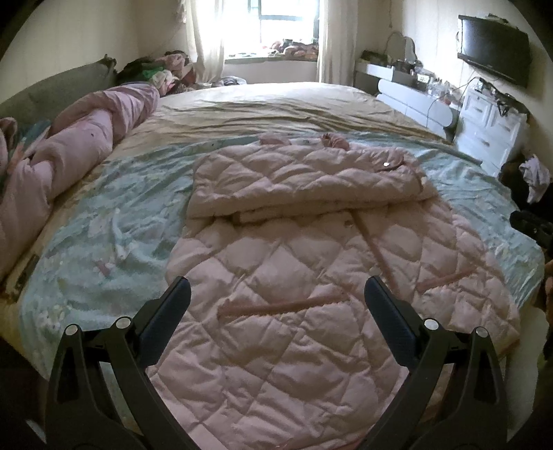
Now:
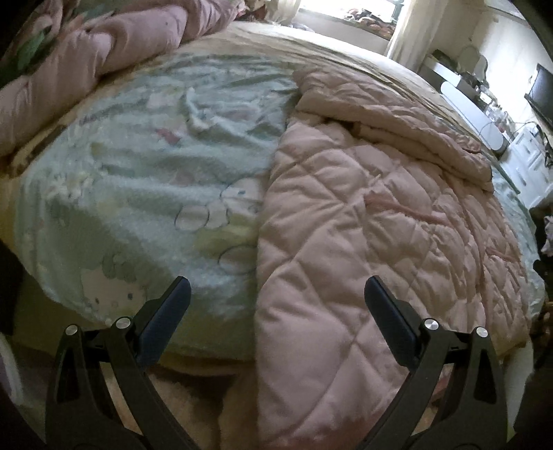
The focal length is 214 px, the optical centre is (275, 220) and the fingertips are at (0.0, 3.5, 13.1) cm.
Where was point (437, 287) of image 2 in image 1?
[300, 376]
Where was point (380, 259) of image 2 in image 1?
[231, 362]
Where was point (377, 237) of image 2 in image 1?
[227, 344]
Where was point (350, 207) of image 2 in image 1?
[199, 325]
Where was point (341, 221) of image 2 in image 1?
[190, 340]
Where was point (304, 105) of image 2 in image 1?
[190, 212]
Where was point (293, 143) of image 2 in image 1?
[170, 268]
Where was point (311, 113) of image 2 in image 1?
[197, 219]
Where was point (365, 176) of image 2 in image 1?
[224, 284]
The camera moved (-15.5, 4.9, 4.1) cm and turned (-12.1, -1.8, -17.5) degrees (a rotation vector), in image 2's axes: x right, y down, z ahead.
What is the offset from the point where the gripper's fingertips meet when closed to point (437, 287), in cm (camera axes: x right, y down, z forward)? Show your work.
In image 1: (300, 376)
Lens distortion: too large to triangulate
Estimated depth ≈ 14.5 cm
Right of the camera ≈ 14.6 cm
Down from the camera ≈ 6.0 cm
From the fingertips = (right, down, depth) − fingertips = (14.6, 6.0, 14.5) − (0.0, 3.5, 13.1) = (14.6, 2.5, 1.4) cm
Would the fingertips close on that exact spot? no
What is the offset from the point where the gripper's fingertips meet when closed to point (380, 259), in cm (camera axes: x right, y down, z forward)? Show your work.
In image 1: (231, 362)
Lens distortion: too large to triangulate
Estimated depth ≈ 15.4 cm
Right of the camera ≈ 8.3 cm
Down from the camera ≈ 3.0 cm
From the fingertips = (right, down, depth) − fingertips = (8.3, 3.0, 15.4) − (0.0, 3.5, 13.1) = (8.3, -0.5, 2.3) cm
Would the fingertips close on that exact spot? no
